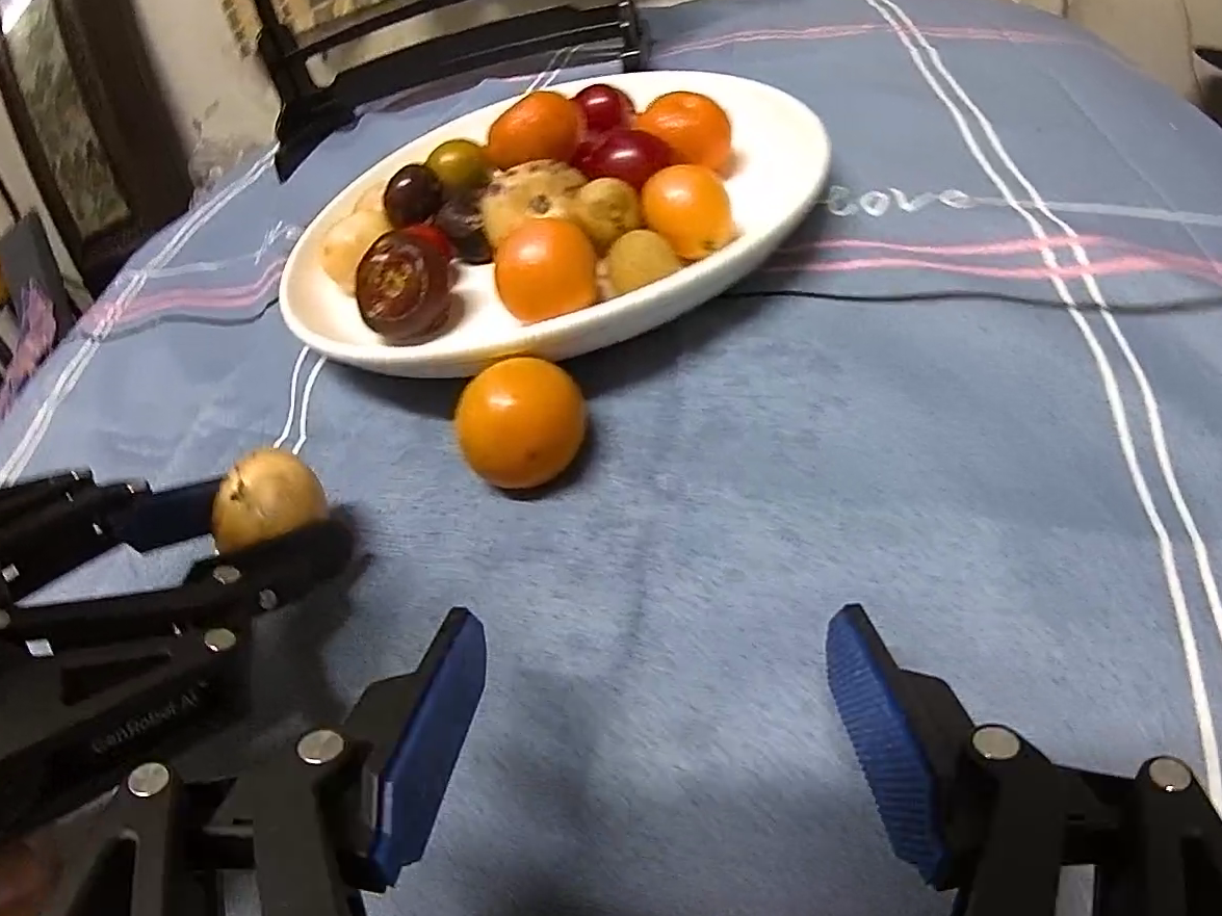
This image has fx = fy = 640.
Towing the orange tomato at column 689, row 121 and the orange fruit at column 521, row 417 away from the lens together, is the orange fruit at column 521, row 417 the trailing one?
yes
If the picture were mirrored top-to-bottom, would the orange tomato at column 689, row 121 then sit nearer the top edge than the orange fruit at column 521, row 417?
no
